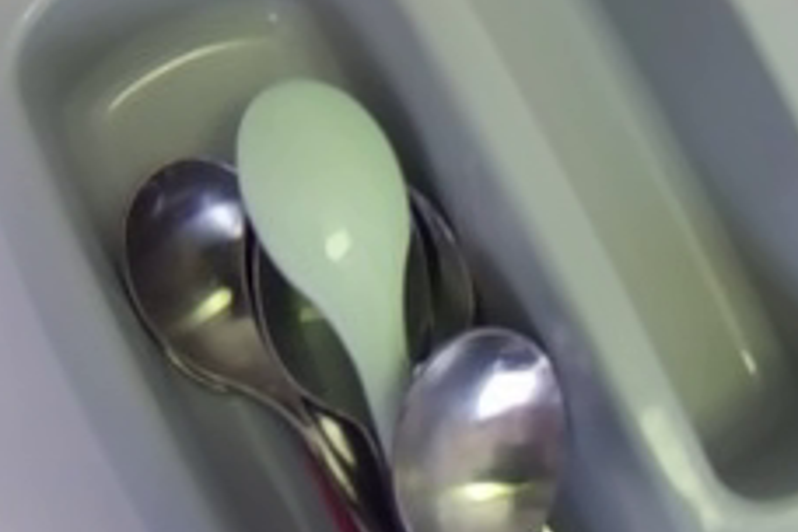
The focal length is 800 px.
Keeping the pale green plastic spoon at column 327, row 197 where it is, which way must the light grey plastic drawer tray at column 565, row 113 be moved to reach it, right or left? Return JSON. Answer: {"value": "left"}
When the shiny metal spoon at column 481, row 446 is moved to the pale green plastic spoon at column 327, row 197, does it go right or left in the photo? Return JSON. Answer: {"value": "left"}
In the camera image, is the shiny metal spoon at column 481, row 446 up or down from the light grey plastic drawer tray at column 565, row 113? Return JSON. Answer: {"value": "down"}
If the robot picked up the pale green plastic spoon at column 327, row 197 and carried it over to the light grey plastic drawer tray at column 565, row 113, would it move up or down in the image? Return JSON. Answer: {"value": "up"}
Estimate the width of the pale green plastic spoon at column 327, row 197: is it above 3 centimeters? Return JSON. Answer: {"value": false}
